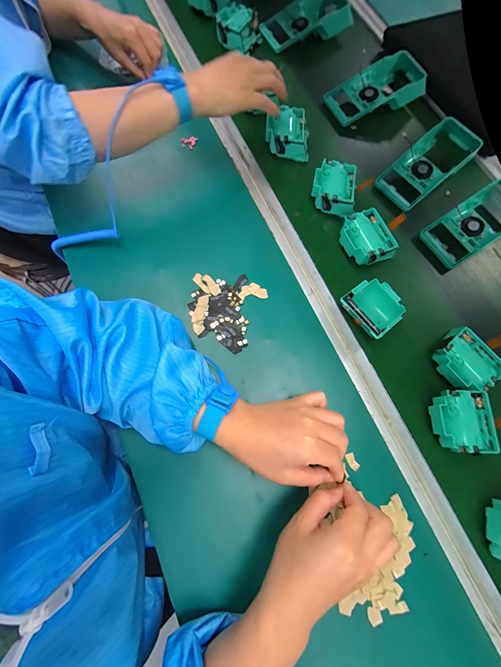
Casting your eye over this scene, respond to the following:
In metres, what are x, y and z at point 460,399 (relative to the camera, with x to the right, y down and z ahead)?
(0.265, 0.083, 0.358)

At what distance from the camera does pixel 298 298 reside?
41.5cm

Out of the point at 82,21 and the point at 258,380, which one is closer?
the point at 258,380

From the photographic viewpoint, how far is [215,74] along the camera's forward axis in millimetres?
370

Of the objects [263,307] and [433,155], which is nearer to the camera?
[263,307]

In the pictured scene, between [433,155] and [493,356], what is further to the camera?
[433,155]

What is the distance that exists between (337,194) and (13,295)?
17.21 inches

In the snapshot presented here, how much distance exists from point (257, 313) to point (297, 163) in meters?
0.305

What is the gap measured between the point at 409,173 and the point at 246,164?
0.937ft

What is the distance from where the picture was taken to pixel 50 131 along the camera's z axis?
30.3cm

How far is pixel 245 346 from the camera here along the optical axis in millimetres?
390

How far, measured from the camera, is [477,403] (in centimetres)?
36.3

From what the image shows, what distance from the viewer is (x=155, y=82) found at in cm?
34.1

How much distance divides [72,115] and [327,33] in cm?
63.3

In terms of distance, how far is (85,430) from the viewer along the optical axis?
291mm

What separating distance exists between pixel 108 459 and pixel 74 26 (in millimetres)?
708

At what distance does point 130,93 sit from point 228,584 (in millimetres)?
570

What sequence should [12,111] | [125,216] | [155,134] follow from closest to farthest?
1. [12,111]
2. [155,134]
3. [125,216]

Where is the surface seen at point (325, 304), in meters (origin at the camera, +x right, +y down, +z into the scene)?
(0.112, -0.044, 0.420)

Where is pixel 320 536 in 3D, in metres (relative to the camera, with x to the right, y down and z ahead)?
(0.064, 0.186, 0.260)

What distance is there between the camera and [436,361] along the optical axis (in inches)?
15.53

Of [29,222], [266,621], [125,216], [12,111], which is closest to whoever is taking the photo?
[266,621]

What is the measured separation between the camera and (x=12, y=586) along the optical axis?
0.168m
